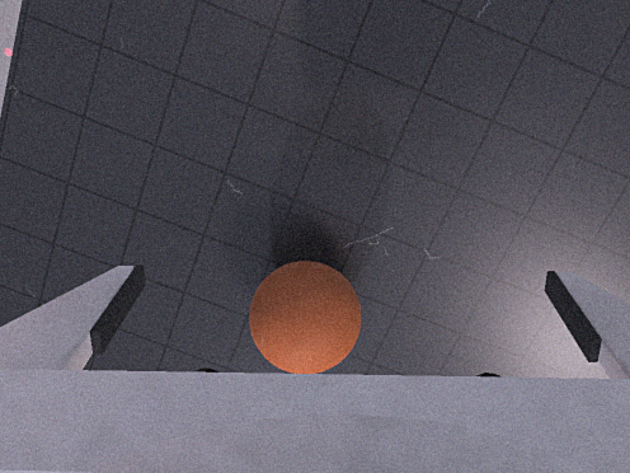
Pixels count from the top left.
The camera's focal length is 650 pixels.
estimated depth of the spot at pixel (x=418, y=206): 233 mm.
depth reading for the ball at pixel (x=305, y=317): 212 mm.
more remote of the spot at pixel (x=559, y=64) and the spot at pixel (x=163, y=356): The spot at pixel (x=163, y=356).
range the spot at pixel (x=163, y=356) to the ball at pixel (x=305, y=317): 84 mm.
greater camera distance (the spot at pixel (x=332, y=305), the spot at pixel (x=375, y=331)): The spot at pixel (x=375, y=331).
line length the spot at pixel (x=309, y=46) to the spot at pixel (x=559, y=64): 82 mm.
